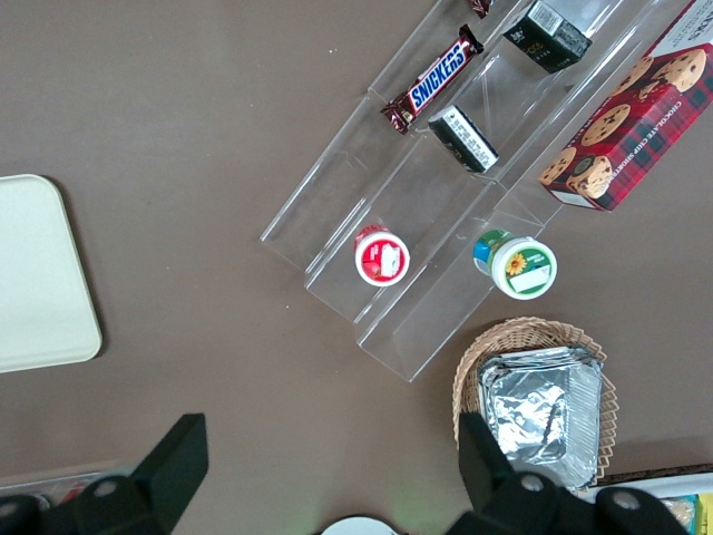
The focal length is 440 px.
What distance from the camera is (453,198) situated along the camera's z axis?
0.592m

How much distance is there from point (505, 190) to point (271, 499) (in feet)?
1.878

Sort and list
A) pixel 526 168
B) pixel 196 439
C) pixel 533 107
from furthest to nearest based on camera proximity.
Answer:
pixel 533 107, pixel 526 168, pixel 196 439

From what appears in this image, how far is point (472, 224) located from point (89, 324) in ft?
1.730

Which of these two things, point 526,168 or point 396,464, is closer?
point 526,168

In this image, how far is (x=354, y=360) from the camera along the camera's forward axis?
64.1 centimetres

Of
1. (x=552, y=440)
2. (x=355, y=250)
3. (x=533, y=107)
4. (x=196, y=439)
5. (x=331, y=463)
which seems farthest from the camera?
(x=331, y=463)

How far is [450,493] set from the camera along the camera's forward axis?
701mm

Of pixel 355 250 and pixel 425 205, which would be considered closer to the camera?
pixel 355 250

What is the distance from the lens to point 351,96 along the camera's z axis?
559 mm

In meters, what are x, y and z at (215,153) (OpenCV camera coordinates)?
(-0.188, -0.142, 0.564)

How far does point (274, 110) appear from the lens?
0.557m

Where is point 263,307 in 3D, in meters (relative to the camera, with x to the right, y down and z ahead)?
(-0.139, 0.060, 0.616)

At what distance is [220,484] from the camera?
2.218 ft

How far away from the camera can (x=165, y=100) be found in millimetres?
548

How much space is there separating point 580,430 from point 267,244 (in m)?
0.504

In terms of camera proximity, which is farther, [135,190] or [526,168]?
[135,190]

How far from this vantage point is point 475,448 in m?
0.119

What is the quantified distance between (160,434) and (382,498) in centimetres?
35.2

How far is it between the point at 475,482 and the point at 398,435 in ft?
1.922

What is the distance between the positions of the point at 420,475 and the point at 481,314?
27.2 centimetres

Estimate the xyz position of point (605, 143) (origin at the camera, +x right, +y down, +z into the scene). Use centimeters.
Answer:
(21.1, -10.6, 38.8)

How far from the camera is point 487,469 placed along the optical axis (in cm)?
10.8
